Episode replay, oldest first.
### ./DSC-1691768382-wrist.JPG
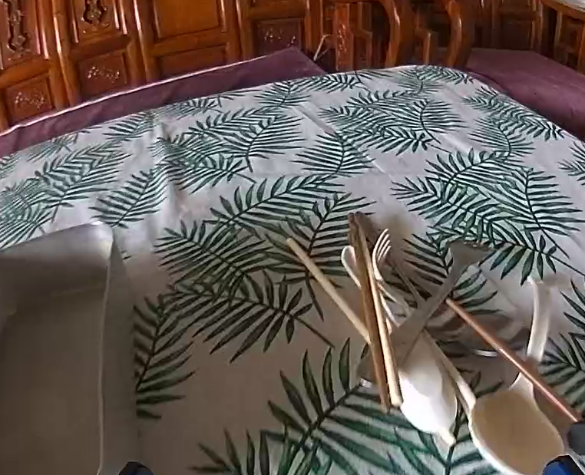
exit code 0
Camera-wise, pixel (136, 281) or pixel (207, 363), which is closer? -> Pixel (207, 363) is closer to the camera.
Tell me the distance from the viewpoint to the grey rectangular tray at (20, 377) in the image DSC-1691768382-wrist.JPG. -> Roughly 26.9 cm.
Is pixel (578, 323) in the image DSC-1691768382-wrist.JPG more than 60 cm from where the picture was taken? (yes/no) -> no
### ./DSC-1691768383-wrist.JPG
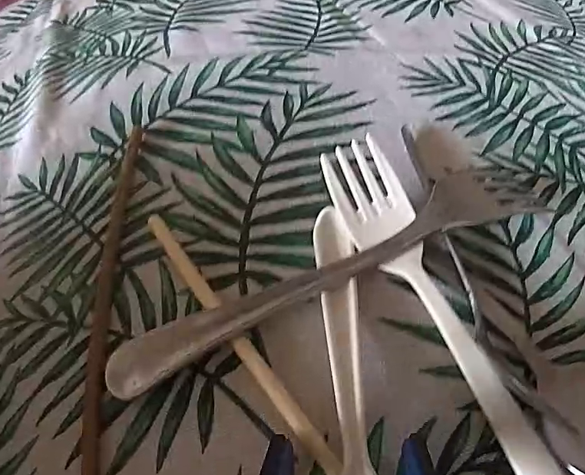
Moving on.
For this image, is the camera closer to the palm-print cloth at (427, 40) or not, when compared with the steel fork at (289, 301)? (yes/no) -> no
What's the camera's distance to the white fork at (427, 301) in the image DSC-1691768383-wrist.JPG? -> 14.6 cm from the camera.
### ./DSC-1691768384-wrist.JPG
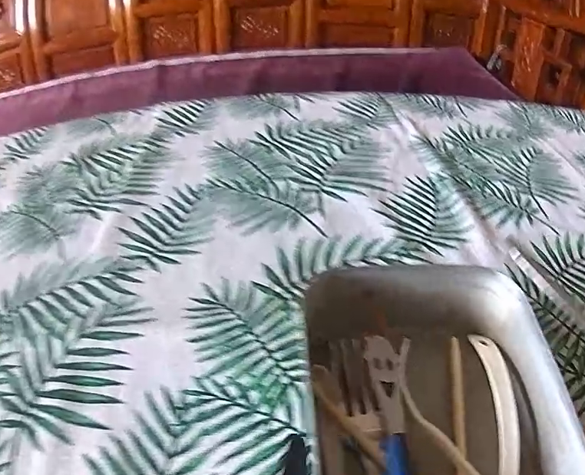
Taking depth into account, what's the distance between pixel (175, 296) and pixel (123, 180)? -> Around 17.4 cm, point to point.
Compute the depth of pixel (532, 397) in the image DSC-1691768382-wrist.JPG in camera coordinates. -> Maybe 22.1 cm.
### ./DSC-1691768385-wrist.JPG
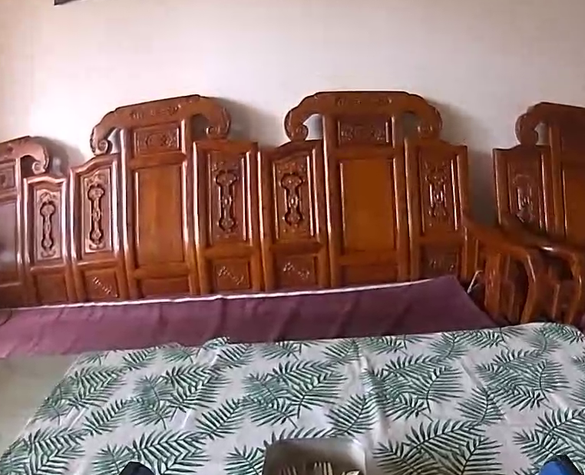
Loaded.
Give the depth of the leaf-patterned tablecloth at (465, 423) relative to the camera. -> Approximately 62.5 cm.
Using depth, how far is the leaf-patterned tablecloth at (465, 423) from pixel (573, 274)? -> Somewhere around 61.4 cm.
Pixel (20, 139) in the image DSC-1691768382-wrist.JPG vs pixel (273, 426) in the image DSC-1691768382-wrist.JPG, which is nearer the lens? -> I'd say pixel (273, 426) in the image DSC-1691768382-wrist.JPG.
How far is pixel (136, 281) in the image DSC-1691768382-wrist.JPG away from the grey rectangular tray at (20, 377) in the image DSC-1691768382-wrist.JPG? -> Roughly 11.1 cm in a straight line.
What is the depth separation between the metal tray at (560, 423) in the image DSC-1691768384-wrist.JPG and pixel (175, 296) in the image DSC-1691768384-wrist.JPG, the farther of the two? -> The gap is 12.8 cm.
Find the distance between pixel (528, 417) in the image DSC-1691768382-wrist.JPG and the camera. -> Approximately 20.7 cm.
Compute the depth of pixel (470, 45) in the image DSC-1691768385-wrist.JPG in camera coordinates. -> It's about 150.3 cm away.
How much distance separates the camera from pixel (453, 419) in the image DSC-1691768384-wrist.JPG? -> It's about 22.9 cm away.
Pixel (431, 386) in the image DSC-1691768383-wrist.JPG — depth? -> I'd say 13.3 cm.
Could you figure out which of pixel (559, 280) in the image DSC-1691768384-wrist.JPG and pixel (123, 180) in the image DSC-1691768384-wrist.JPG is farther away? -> That's pixel (123, 180) in the image DSC-1691768384-wrist.JPG.
